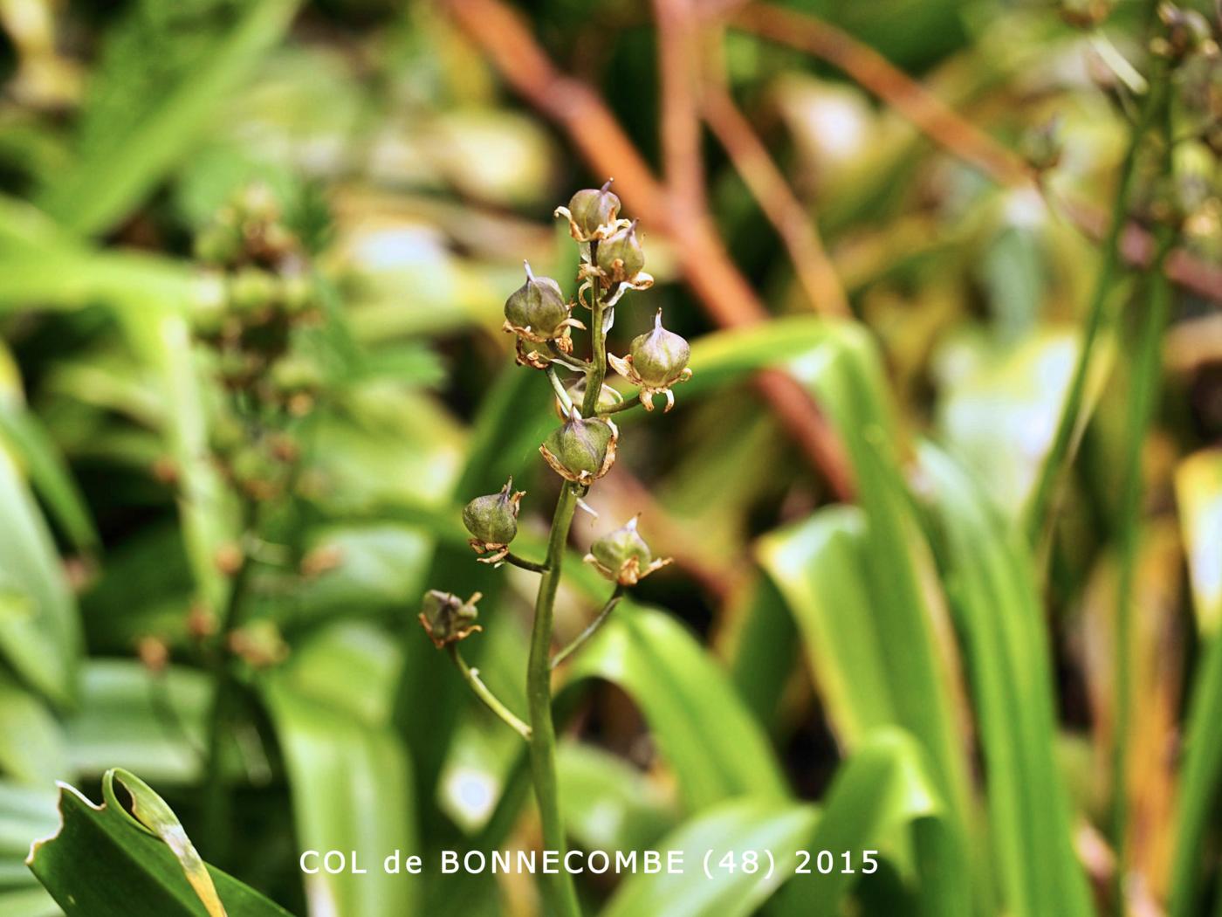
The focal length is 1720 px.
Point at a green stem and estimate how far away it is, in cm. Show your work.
Location: (1130, 515)
Endpoints: (1118, 876), (1167, 106)
Size in pixels = √((1167 − 1118)² + (876 − 106)²) = 772 px
Physical size ≈ 14.4 cm
Depth = focal length × physical size ÷ size in pixels = 1720 × 14.4 ÷ 772 = 32.1 cm
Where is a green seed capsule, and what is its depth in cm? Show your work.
Location: (625, 555)
Endpoints: (590, 549), (669, 562)
Size in pixels = √((669 − 590)² + (562 − 549)²) = 80 px
Physical size ≈ 1.0 cm
Depth = focal length × physical size ÷ size in pixels = 1720 × 1.0 ÷ 80 = 21.5 cm
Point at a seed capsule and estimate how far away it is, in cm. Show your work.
Location: (655, 363)
Endpoints: (645, 409), (660, 309)
Size in pixels = √((660 − 645)² + (409 − 309)²) = 101 px
Physical size ≈ 1.3 cm
Depth = focal length × physical size ÷ size in pixels = 1720 × 1.3 ÷ 101 = 22.1 cm
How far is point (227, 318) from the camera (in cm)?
30.4
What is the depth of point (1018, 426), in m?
0.457
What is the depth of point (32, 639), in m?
0.351
